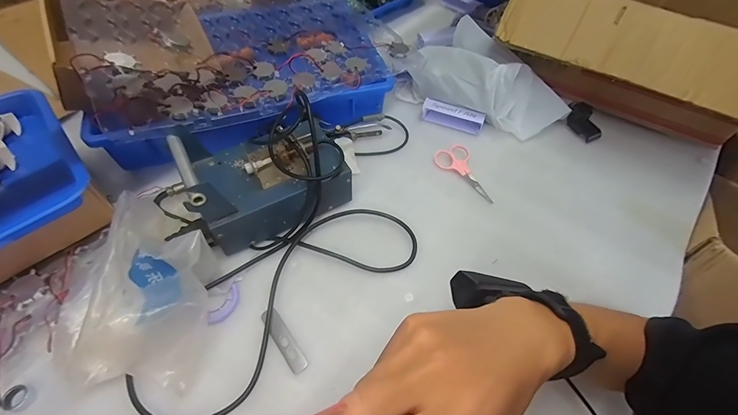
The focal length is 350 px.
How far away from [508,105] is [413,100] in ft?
0.517

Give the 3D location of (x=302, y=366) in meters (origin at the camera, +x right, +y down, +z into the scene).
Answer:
(-0.070, 0.168, 0.374)

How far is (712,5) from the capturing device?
731 millimetres

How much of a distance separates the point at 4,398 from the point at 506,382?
45.7 centimetres

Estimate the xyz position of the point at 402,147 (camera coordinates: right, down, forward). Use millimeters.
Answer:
(53, -94, 561)

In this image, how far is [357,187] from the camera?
0.516m

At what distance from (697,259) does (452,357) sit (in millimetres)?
474

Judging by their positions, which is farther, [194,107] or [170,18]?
[170,18]

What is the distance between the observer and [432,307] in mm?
419

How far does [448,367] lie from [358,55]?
48.9cm

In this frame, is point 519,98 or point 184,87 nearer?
point 184,87

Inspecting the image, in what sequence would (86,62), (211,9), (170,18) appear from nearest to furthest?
(86,62) < (170,18) < (211,9)

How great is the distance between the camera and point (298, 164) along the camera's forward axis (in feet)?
1.443

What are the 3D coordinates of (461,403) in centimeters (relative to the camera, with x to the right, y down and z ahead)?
(4.4, 9.2, 16.7)

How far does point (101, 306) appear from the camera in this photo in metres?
0.323

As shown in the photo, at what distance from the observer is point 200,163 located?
43.8 centimetres

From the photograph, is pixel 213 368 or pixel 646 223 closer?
pixel 213 368

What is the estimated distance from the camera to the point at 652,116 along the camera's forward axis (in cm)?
59.0

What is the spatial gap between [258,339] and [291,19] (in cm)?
50.8

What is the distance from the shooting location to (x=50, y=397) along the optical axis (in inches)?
13.74

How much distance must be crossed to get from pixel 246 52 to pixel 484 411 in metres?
0.555

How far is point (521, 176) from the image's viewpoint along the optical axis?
0.531 meters

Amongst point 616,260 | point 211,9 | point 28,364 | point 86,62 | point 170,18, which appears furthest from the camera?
point 211,9
